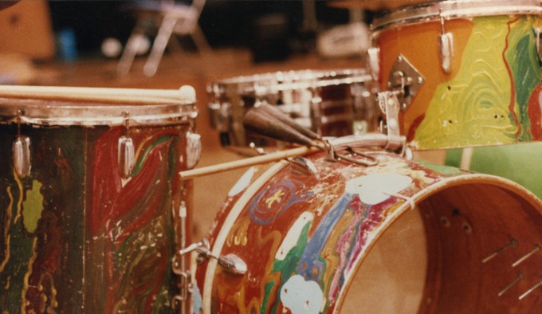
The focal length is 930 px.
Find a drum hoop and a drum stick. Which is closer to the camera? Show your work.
Drum hoop: pixel (299, 80), depth: about 223.9 cm
Drum stick: pixel (247, 162), depth: about 152.4 cm
Depths: 152.4 < 223.9
Closer: drum stick
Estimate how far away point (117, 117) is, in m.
1.525
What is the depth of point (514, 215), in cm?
156.0
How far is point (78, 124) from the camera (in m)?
1.508
